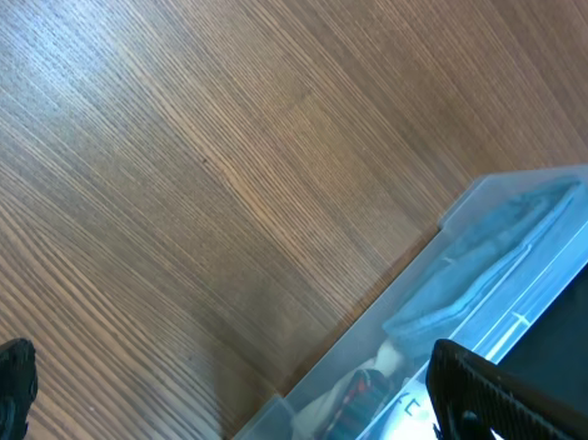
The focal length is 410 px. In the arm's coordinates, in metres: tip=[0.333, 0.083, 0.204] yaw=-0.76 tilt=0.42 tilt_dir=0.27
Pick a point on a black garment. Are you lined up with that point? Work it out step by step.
Black garment: pixel (572, 358)
Spot straight below the gripper: (169, 232)
Error right in the picture ≈ 0.249 m
Error up in the picture ≈ -0.073 m
Picture right, in the arm's axes = (cos(yaw), sin(yaw)) = (cos(-0.76), sin(-0.76)) = (0.725, -0.689)
Picture up, in the arm's axes = (-sin(yaw), cos(yaw)) = (0.689, 0.725)
Move = error right × picture right + error up × picture up = 0.249 × (0.725, -0.689) + (-0.073) × (0.689, 0.725) = (0.130, -0.224) m
New position = tip + move = (0.333, 0.083) + (0.130, -0.224) = (0.463, -0.141) m
Length of the move = √(0.130² + (-0.224)²) = 0.259 m
Lined up (within 0.02 m)? 0.259 ≥ 0.02, so no
